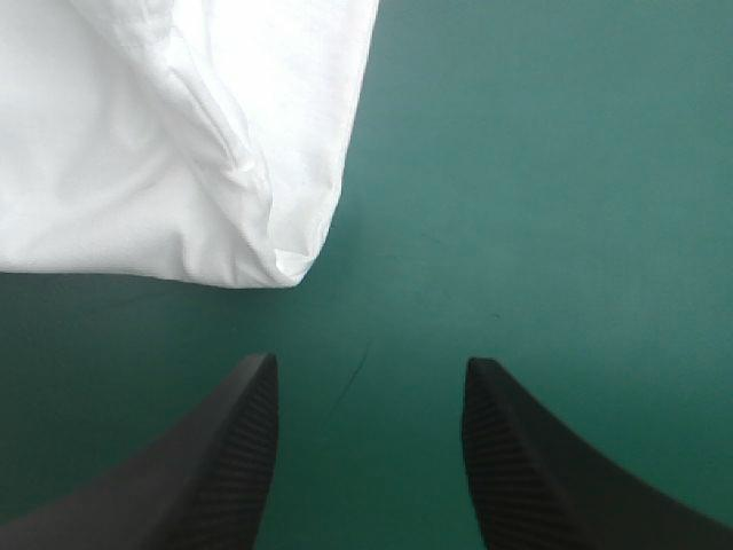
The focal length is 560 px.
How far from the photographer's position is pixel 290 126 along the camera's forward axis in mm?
212

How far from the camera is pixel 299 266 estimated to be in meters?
0.202

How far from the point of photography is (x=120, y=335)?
0.706ft

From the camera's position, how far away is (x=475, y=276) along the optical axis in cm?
24.0

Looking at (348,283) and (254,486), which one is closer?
(254,486)

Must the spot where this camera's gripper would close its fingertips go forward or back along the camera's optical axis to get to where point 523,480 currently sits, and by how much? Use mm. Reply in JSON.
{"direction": "back", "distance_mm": 39}

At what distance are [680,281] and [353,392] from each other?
0.510ft

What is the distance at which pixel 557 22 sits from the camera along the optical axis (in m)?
0.227

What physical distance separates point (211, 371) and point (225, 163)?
0.304 ft

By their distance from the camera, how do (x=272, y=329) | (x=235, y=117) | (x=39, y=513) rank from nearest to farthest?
1. (x=39, y=513)
2. (x=235, y=117)
3. (x=272, y=329)

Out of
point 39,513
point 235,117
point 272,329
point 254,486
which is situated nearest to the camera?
point 39,513

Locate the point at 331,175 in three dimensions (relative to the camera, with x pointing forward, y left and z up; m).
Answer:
(0.216, 0.013, 0.028)

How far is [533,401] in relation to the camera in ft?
0.323

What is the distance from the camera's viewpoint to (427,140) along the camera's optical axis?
0.742 ft

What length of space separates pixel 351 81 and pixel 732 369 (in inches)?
8.77

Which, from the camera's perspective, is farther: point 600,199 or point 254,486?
point 600,199

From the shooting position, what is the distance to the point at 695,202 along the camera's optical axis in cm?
25.2

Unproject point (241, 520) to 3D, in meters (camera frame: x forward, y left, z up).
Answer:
(0.094, 0.021, -0.045)

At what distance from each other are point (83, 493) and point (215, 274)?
0.133 metres

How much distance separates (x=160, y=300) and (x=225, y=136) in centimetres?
8.0

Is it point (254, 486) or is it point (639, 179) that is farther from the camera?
point (639, 179)

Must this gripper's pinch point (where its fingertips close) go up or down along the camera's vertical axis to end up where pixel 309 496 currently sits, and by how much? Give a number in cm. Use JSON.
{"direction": "down", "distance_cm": 7.3}

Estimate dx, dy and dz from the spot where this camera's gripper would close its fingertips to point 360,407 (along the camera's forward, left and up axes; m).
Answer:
(0.117, 0.004, -0.035)

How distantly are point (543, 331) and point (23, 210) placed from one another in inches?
8.27

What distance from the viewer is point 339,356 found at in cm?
23.4

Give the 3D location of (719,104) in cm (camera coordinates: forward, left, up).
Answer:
(24.6, -15.2, 6.2)

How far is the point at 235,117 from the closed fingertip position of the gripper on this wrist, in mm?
98
